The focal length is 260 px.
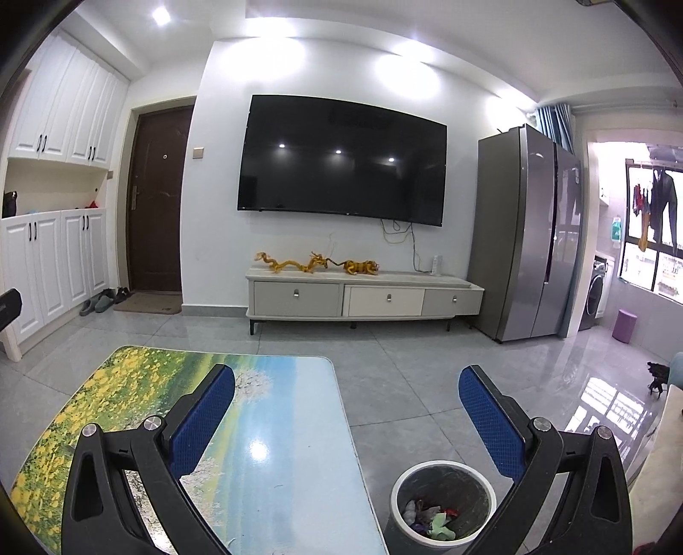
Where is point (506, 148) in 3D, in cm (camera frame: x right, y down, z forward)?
(127.9, -114.5, 160.0)

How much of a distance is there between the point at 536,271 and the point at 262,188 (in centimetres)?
213.1

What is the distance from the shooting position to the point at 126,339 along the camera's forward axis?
1.32 meters

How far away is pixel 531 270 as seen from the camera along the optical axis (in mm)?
1655

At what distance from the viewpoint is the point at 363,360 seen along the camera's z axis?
4.951 feet

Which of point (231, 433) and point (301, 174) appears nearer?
point (231, 433)

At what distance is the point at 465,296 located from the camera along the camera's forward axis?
195.5 centimetres

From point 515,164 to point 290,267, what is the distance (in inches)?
73.95

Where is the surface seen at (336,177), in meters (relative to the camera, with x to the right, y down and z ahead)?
(-0.070, -0.797, 1.732)

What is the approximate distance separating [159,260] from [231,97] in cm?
173.3

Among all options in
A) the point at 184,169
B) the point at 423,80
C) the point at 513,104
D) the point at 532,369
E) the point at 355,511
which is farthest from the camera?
the point at 513,104

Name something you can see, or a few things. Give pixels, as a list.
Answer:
- bin [399, 495]
- trash [428, 516]

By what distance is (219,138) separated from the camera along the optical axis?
1.53 meters

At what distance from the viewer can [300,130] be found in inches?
62.17

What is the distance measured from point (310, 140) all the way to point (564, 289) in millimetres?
2490

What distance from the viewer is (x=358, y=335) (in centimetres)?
182.6

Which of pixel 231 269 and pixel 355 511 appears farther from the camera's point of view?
pixel 231 269

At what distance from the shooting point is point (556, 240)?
5.381ft
